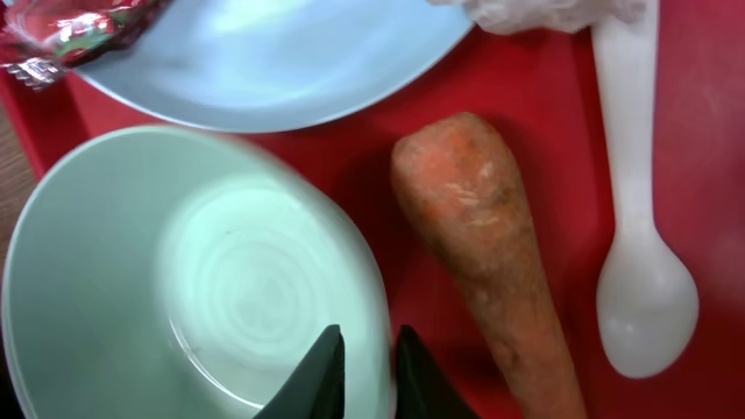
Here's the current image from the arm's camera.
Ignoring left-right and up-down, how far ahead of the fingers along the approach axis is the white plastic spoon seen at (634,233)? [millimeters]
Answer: 43 millimeters.
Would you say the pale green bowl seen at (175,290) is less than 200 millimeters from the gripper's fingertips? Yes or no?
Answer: Yes.
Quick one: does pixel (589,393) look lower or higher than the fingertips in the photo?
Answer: Lower.
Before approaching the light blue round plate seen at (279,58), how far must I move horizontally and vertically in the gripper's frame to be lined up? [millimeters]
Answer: Left 32 millimeters, up 62 millimeters.
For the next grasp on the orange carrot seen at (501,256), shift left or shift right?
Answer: Right.
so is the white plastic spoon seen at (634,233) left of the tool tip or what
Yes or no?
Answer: No.
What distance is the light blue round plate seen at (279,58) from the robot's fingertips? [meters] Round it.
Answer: 0.10 meters.
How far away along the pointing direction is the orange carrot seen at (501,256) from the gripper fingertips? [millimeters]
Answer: 21 millimeters.
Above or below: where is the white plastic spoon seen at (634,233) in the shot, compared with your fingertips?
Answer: Above.
